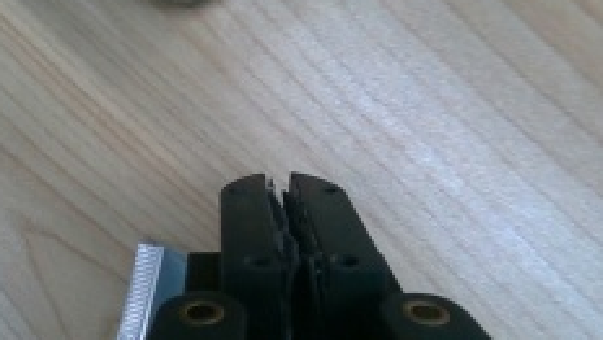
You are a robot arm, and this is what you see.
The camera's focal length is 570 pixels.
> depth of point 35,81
12.4 centimeters
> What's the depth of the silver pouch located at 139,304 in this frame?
12.1 centimeters
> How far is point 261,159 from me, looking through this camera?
12.6 centimeters
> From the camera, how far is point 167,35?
12.7 centimeters
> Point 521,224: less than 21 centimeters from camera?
yes
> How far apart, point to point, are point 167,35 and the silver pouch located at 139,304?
6.1 centimeters
